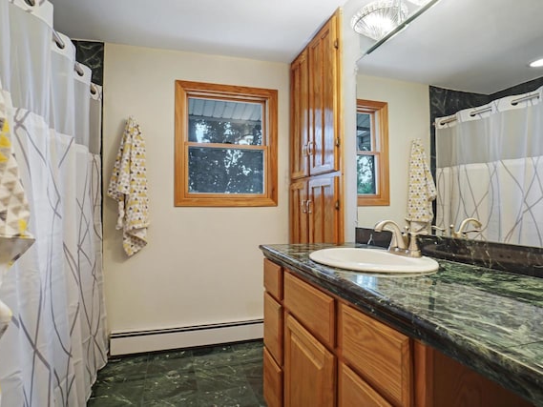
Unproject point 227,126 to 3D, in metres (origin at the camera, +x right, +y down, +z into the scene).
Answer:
(-0.38, -0.67, 2.65)

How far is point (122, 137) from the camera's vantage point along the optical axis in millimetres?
2296

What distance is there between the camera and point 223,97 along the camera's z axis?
8.50 feet

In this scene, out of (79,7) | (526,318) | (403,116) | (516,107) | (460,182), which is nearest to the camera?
(526,318)

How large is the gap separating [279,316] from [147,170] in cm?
157

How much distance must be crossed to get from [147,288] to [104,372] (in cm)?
59

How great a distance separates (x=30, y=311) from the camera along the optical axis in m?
1.18

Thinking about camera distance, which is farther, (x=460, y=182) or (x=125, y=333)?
(x=125, y=333)

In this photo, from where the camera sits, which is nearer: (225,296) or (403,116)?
(403,116)

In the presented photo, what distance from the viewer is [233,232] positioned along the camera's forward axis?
8.38ft

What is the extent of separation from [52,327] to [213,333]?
127cm

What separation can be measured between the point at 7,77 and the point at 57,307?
3.25ft

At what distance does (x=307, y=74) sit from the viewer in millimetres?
2298

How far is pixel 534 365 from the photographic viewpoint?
17.3 inches

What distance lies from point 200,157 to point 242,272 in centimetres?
102

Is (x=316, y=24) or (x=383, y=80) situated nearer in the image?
(x=383, y=80)

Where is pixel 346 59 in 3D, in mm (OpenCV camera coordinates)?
(465, -891, 1905)

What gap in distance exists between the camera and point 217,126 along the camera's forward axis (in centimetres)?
262

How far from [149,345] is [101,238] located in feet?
2.86

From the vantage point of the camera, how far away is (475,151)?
46.3 inches

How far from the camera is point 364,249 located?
4.88 feet

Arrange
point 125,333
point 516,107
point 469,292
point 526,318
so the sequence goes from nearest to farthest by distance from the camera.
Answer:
point 526,318
point 469,292
point 516,107
point 125,333

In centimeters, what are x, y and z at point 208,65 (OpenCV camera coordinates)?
(-51, -113, 250)
